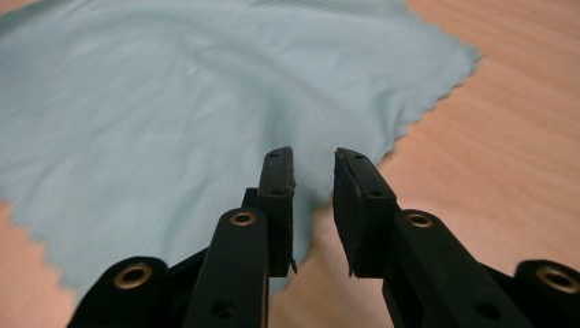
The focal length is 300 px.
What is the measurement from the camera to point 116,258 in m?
0.125

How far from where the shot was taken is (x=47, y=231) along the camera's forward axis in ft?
0.431

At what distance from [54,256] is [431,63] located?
220 millimetres

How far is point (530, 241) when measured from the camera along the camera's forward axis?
12.8cm

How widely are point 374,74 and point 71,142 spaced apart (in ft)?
0.559

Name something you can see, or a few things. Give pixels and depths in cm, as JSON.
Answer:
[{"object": "cloth", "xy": [164, 108], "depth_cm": 16.3}]

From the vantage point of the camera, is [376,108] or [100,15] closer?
[376,108]

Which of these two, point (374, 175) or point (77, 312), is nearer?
point (77, 312)

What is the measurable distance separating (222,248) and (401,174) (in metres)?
0.108

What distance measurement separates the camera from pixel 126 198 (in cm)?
13.8

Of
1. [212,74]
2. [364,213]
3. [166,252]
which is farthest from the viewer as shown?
[212,74]

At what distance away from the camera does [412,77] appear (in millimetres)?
175

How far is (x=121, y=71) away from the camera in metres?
0.178

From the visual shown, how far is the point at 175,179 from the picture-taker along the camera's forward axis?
5.63 inches

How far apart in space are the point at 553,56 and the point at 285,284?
21.1 cm

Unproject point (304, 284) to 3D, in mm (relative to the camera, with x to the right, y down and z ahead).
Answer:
(6, 49, 120)

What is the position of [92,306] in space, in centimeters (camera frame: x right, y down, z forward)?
(-3.4, 2.5, 5.1)

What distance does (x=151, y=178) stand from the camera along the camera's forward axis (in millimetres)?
143
